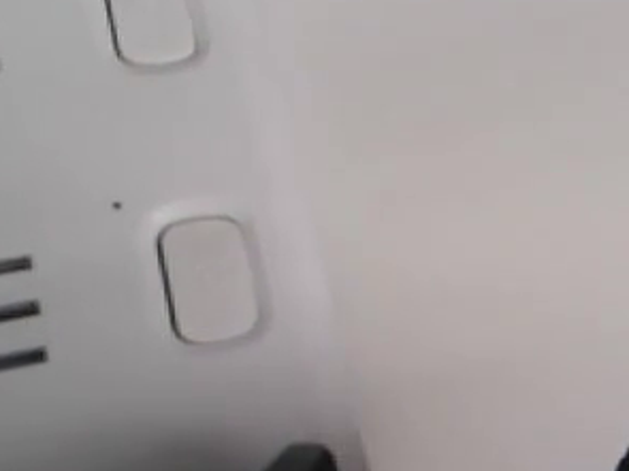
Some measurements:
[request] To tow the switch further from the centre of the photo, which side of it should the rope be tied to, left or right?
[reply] Left
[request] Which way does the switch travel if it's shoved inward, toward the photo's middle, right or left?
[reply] Right
